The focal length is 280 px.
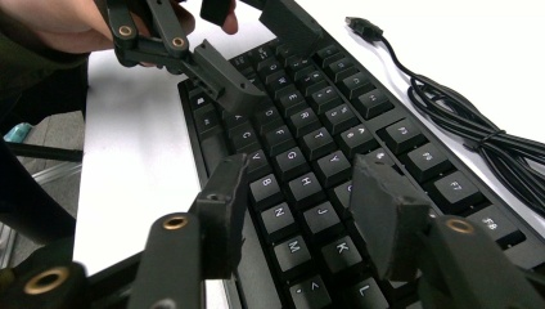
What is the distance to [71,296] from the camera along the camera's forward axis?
51 mm

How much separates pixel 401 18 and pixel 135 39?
0.220 meters

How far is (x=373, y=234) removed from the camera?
80 mm

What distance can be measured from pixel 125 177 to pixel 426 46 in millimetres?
248

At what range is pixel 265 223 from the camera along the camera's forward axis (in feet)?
0.456

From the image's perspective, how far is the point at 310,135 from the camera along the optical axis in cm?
16.3

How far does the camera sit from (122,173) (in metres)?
0.206

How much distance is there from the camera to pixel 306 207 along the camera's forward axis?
142 mm

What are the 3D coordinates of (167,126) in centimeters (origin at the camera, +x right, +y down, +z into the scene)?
(-8.4, -2.2, 22.5)

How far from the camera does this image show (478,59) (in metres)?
0.196

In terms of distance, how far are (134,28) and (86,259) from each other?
0.456 feet

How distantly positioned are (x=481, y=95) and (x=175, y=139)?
0.213m

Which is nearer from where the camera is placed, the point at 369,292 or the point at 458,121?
the point at 369,292

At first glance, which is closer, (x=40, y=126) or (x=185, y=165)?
(x=185, y=165)

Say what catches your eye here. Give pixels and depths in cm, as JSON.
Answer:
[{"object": "keys", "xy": [301, 129], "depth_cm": 16.9}]

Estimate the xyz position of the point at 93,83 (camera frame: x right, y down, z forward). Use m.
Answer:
(-0.189, -0.075, 0.293)

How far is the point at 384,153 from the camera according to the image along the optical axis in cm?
14.3
